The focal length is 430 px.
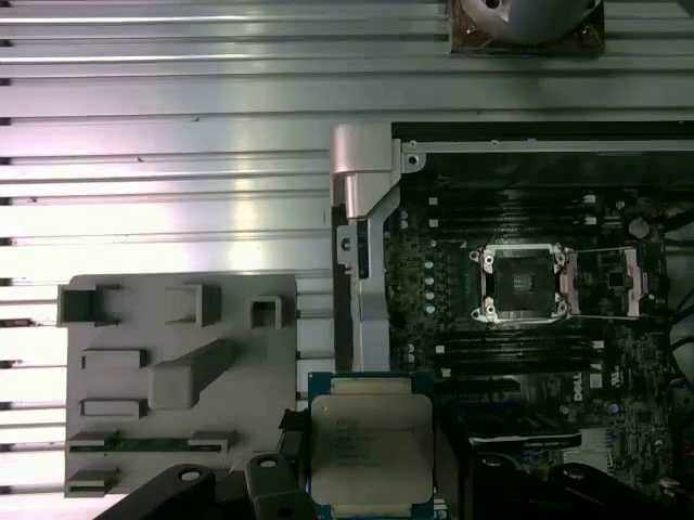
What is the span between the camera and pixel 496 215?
16.12 inches

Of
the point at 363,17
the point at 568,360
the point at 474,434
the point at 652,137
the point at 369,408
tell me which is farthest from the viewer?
the point at 363,17

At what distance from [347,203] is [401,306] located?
0.166 m

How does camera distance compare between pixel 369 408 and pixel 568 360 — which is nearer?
pixel 369 408

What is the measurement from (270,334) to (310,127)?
0.208 meters

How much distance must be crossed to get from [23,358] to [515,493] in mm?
473

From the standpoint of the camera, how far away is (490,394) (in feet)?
1.323

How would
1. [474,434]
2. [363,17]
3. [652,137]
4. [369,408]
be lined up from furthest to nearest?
[363,17], [474,434], [652,137], [369,408]

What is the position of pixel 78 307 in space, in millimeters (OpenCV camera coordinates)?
(-245, 38, 388)

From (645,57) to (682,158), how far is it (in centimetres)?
19.9

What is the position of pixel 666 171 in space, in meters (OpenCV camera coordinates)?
(0.268, -0.079, 0.355)

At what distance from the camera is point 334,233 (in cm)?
41.4

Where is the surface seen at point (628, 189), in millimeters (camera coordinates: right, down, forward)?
(275, -75, 415)

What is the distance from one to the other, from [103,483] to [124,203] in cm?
26.1

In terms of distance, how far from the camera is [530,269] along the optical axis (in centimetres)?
40.7

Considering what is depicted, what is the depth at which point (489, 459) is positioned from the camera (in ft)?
0.365

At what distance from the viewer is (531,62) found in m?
0.438

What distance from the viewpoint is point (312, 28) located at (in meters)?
0.433

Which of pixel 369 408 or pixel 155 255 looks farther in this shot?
pixel 155 255

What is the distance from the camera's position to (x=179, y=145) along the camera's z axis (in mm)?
424

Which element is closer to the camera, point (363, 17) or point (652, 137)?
point (652, 137)

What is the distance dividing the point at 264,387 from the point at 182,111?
0.285 metres

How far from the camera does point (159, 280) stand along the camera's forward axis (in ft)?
1.353
